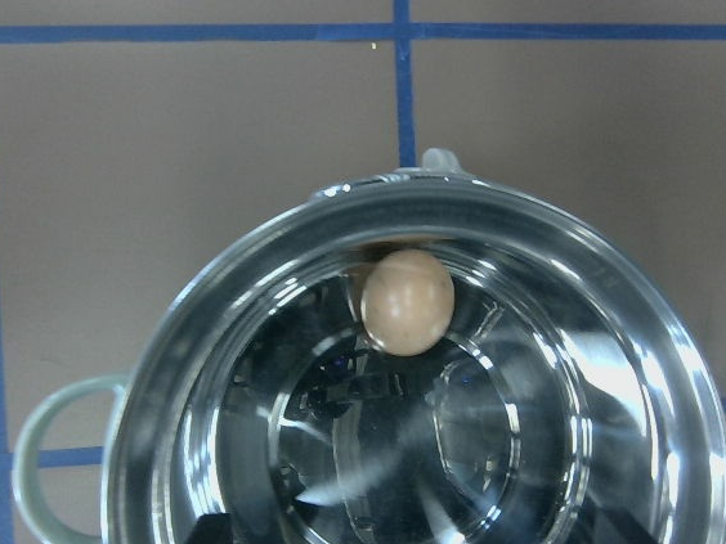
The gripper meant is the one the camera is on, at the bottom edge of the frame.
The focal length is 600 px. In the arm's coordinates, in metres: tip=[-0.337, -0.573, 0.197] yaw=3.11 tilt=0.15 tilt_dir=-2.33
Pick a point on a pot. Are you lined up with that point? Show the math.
Pot: at (424, 482)
Spot straight below the gripper: (357, 421)
Offset right in the picture: about 0.035 m
Offset up in the picture: about -0.034 m
Picture right, in the arm's axes = (cos(yaw), sin(yaw)) = (cos(3.11), sin(3.11)) = (-1.000, 0.032)
Picture up, in the arm's axes = (-sin(yaw), cos(yaw)) = (-0.032, -1.000)
Move = offset right * picture right + offset up * picture up = 0.035 * (-1.000, 0.032) + (-0.034) * (-0.032, -1.000) = (-0.034, 0.035) m
New position = tip + move = (-0.337, -0.573) + (-0.034, 0.035) = (-0.371, -0.538) m
Length of the move = sqrt((-0.034)^2 + 0.035^2) = 0.049 m
Lined up (within 0.02 m)? 0.049 >= 0.02, so no
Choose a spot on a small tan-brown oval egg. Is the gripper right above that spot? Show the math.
Small tan-brown oval egg: at (406, 308)
Spot straight below the gripper: (357, 421)
Offset right in the picture: about 0.020 m
Offset up in the picture: about 0.060 m
Picture right, in the arm's axes = (cos(yaw), sin(yaw)) = (cos(3.11), sin(3.11)) = (-1.000, 0.032)
Picture up, in the arm's axes = (-sin(yaw), cos(yaw)) = (-0.032, -1.000)
Move = offset right * picture right + offset up * picture up = 0.020 * (-1.000, 0.032) + 0.060 * (-0.032, -1.000) = (-0.022, -0.059) m
New position = tip + move = (-0.337, -0.573) + (-0.022, -0.059) = (-0.359, -0.632) m
Length of the move = sqrt((-0.022)^2 + (-0.059)^2) = 0.063 m
Lined up (within 0.02 m)? 0.063 >= 0.02, so no
